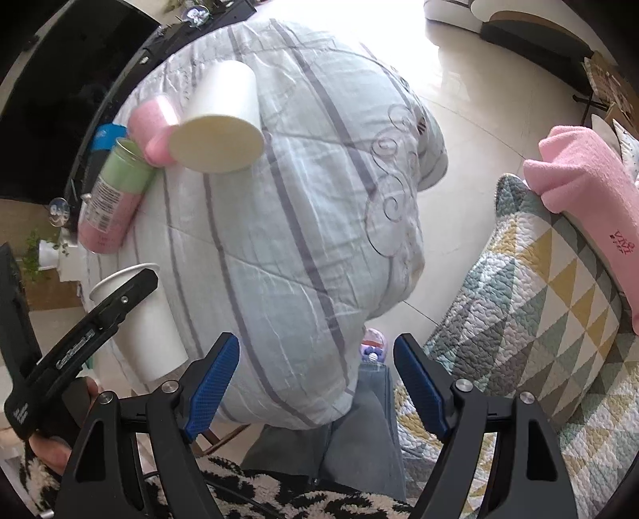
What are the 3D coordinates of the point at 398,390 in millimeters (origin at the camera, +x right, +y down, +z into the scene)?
(219, 306, 568)

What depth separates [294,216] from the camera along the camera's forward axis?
0.17 metres

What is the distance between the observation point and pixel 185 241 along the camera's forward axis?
0.21 metres

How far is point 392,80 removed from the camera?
0.529 feet

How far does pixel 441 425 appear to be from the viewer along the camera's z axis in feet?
0.20

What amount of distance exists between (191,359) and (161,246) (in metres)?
0.12

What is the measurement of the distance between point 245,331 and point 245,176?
0.13m

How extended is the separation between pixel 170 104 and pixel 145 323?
0.716ft

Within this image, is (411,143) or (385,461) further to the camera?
(385,461)

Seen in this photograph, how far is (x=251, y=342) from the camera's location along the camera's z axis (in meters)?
0.18

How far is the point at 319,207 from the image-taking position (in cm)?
16.8

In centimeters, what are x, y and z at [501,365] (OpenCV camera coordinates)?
(40.5, 19.9, 39.6)

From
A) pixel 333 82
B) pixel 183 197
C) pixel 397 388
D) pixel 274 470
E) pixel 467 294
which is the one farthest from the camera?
pixel 397 388

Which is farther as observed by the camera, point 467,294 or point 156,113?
point 467,294

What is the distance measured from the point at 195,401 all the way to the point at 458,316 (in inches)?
23.07

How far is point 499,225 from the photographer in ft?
1.69

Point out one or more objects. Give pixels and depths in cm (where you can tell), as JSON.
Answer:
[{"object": "pink cloth", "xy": [587, 192]}, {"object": "quilted seat", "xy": [519, 288], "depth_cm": 38.5}]

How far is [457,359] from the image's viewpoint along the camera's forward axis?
0.45 metres
